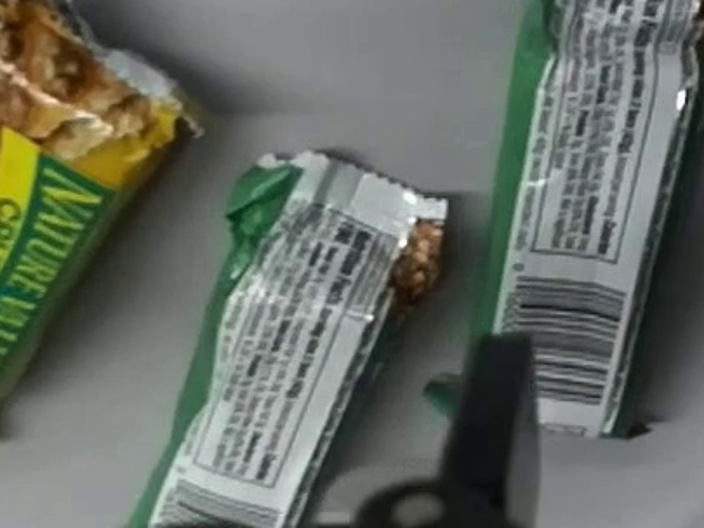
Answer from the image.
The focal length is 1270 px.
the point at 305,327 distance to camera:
28.9 cm
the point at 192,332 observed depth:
32.5 cm
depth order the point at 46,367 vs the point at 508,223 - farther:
the point at 46,367
